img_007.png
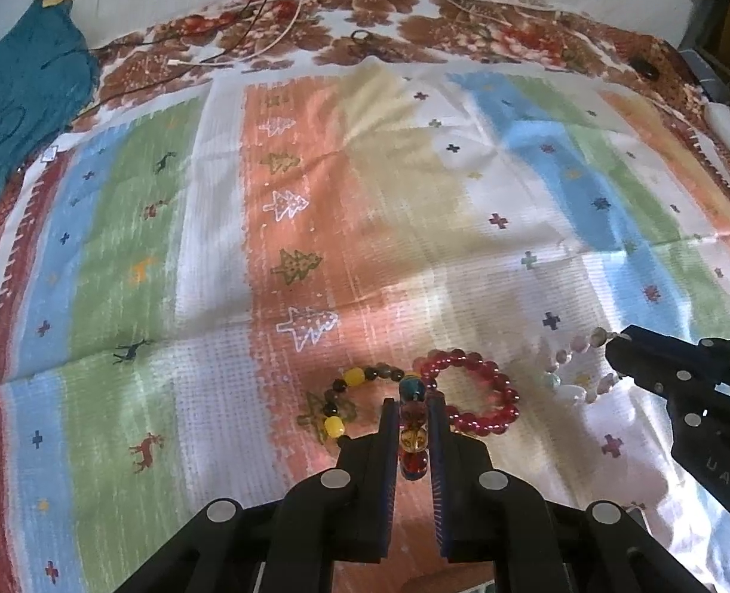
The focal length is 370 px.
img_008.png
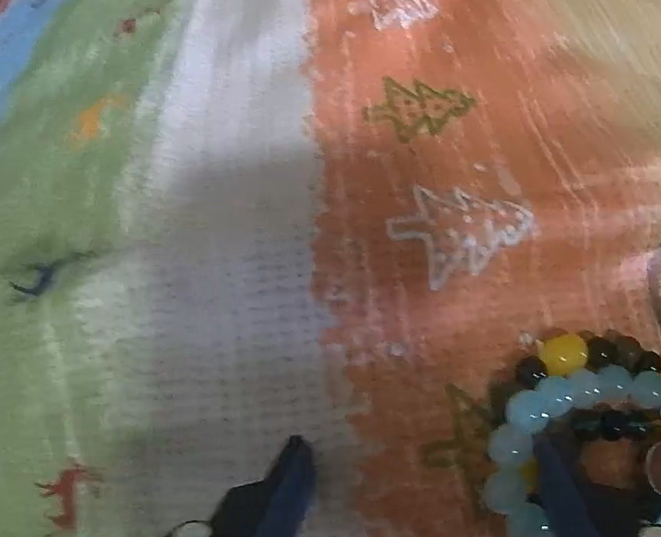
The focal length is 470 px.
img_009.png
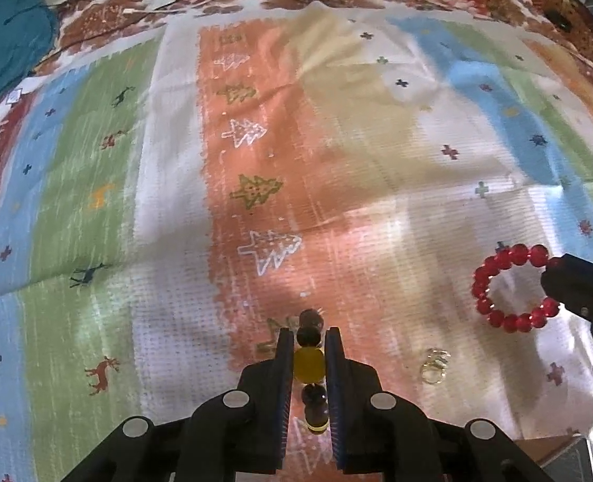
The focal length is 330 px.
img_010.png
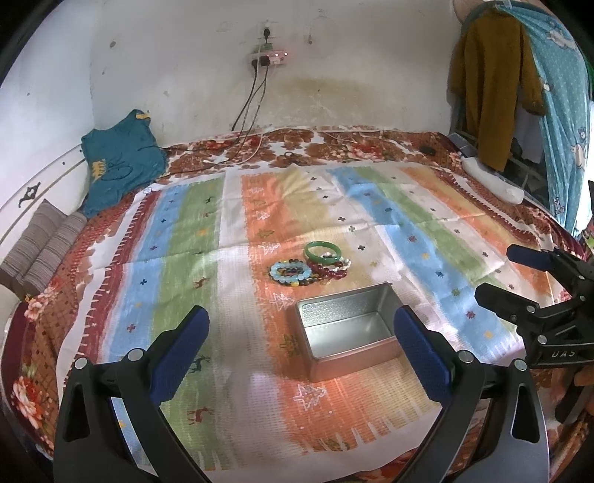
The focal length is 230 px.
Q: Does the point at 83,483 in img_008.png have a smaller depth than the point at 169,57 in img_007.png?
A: yes
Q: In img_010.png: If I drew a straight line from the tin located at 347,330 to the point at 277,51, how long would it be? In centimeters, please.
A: 110.8 cm
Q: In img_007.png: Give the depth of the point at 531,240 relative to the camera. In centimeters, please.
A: 31.2 cm
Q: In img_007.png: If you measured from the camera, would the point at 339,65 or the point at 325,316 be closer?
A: the point at 325,316
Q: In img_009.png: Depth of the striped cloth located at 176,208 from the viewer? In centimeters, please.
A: 25.3 cm
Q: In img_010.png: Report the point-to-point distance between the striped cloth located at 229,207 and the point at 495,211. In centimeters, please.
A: 97.1 cm
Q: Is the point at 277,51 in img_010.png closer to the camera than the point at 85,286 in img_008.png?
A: no
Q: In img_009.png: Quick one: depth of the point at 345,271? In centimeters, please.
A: 22.9 cm
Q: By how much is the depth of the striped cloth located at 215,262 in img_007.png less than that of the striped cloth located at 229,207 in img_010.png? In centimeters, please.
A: 28.9 cm
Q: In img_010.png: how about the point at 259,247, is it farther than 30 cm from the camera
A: yes
